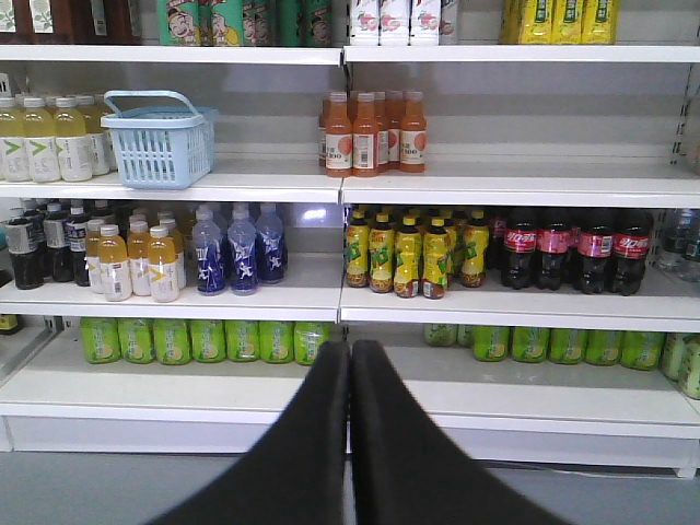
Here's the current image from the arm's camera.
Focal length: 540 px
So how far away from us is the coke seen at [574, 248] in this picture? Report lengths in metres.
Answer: 1.388 metres.
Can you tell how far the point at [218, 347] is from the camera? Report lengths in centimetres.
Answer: 153.6 centimetres.
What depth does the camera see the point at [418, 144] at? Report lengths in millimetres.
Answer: 1342 millimetres.
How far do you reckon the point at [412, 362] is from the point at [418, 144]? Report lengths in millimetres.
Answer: 609 millimetres.
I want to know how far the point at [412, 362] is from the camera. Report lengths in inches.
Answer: 60.1 inches.
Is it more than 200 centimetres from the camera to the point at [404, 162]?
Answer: No.
